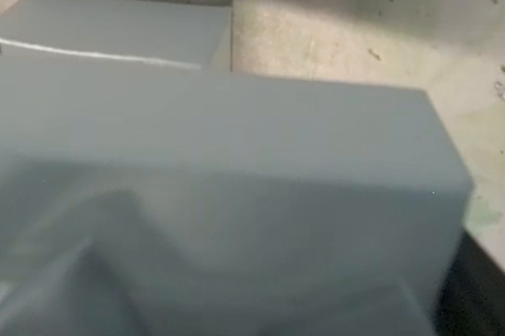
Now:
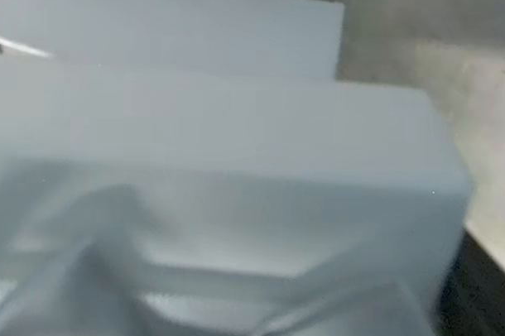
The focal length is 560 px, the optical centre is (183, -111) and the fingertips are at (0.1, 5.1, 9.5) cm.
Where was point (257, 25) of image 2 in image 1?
[174, 23]
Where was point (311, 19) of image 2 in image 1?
[212, 20]
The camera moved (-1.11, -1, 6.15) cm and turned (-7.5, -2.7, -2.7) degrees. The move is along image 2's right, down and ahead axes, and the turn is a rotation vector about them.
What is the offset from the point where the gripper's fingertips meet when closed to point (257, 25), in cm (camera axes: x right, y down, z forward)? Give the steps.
Same point in image 1: (174, 23)
Lens distortion: small
With the camera's turn undone = (174, 23) rotated by (7.5, 2.7, 2.7) degrees = (196, -52)
Parallax in y = -52 - 25 = -77 px
Pixels from centre = -52 - (-111) = 59 px
Depth = (focal length · move down - pixels from centre · move ahead) / parallax = (560 · (-1) - 59 · 6.15) / (-77) = (-560 - 362.85) / (-77) = -922.85 / (-77) = 12.0 cm
Right of the camera ≈ 1.6 cm
Down from the camera ≈ 2.7 cm
Offset = (right, down, depth) - fingertips = (1.6, 2.7, 12.0) - (0.1, 5.1, 9.5) = (1.5, -2.4, 2.5) cm
Would closing now pinch that exact spot? no
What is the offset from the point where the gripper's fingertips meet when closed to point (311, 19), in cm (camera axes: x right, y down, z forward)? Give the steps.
Same point in image 1: (212, 20)
Lens distortion: small
With the camera's turn undone = (212, 20) rotated by (7.5, 2.7, 2.7) degrees = (233, -53)
Parallax in x = 233 - 311 = -78 px
Pixels from centre = 233 - 183 = 50 px
Depth = (focal length · move right - pixels from centre · move ahead) / parallax = (560 · (-1.11) - 50 · 6.15) / (-78) = (-621.6 - 307.5) / (-78) = -929.1 / (-78) = 11.9 cm
Right of the camera ≈ 2.7 cm
Down from the camera ≈ 2.6 cm
Offset = (right, down, depth) - fingertips = (2.7, 2.6, 11.9) - (0.1, 5.1, 9.5) = (2.6, -2.5, 2.4) cm
Would closing now pinch that exact spot? no
